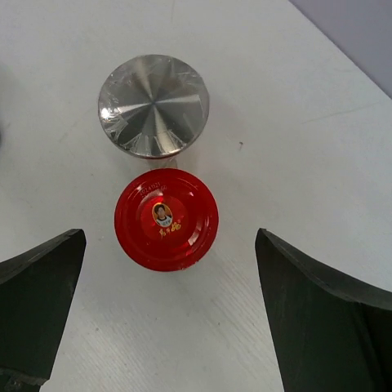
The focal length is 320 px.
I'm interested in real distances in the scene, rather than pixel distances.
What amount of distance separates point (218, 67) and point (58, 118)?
0.190 metres

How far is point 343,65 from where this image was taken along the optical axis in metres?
0.376

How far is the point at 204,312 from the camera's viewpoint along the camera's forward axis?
31.7cm

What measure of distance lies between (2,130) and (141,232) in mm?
254

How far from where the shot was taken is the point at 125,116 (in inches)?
7.62

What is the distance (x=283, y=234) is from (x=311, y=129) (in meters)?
0.122

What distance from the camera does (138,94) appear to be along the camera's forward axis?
0.196 meters

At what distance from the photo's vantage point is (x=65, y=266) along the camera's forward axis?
0.125 m

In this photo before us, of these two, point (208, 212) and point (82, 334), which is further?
point (82, 334)

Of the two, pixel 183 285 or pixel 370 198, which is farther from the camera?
pixel 370 198

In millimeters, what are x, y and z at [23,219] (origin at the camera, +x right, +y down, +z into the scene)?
(-183, 25, 329)

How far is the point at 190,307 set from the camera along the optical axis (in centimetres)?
31.7

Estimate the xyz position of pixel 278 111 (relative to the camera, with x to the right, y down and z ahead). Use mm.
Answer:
(92, -95, 363)

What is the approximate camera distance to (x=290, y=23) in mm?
386

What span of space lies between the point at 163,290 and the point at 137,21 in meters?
0.313

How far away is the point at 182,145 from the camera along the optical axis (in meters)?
0.190

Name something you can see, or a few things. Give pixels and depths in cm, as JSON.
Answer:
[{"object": "red cap", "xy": [166, 219], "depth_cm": 19.9}, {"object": "grey lid", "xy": [154, 104], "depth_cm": 19.4}]

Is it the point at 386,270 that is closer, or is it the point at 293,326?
the point at 293,326
